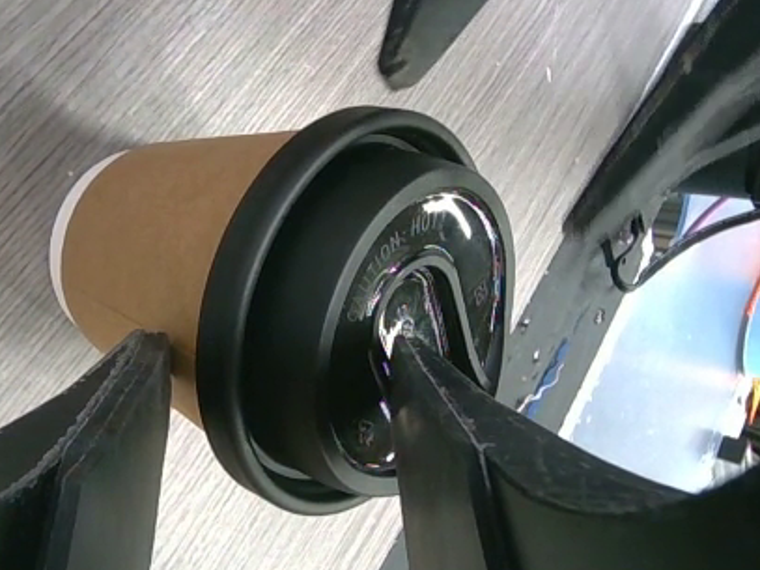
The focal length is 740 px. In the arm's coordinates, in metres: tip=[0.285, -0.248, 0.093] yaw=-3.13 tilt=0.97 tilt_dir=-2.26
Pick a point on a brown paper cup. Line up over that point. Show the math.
Brown paper cup: at (142, 221)
Going straight down, the gripper lands at: (274, 347)
Gap right in the image ≈ -0.009 m
Gap up in the image ≈ 0.023 m
Image right, in the arm's axes = (cos(yaw), sin(yaw)) = (cos(-3.13), sin(-3.13)) = (-1.000, -0.012)
Image up, in the arm's axes = (-sin(yaw), cos(yaw)) = (0.012, -1.000)
Move = gap right · image right + gap up · image up = -0.009 · (-1.000, -0.012) + 0.023 · (0.012, -1.000) = (0.009, -0.023) m
New position = tip + move = (0.285, -0.248) + (0.009, -0.023) = (0.294, -0.271) m
Distance to move = √(0.009² + (-0.023)²) = 0.025 m
Lined up already (within 0.02 m)? 0.025 ≥ 0.02, so no
